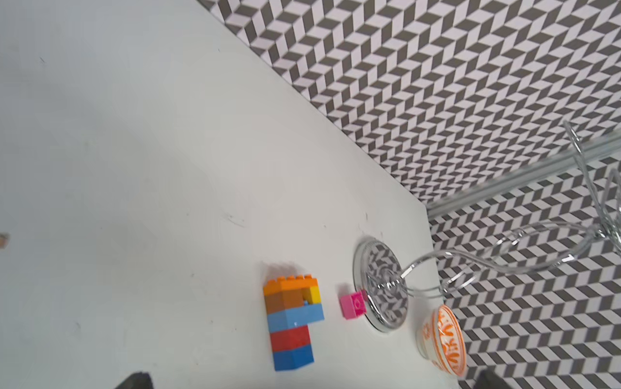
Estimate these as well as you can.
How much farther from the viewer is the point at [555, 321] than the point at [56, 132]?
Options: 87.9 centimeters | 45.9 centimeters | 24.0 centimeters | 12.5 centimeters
45.9 centimeters

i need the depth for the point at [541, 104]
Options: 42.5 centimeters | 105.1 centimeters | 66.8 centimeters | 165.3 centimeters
66.8 centimeters

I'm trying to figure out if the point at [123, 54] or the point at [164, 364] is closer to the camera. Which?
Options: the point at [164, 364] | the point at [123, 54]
the point at [164, 364]

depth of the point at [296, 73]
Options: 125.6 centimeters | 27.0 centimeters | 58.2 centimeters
58.2 centimeters

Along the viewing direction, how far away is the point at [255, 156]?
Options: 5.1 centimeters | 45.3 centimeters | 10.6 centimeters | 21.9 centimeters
45.3 centimeters

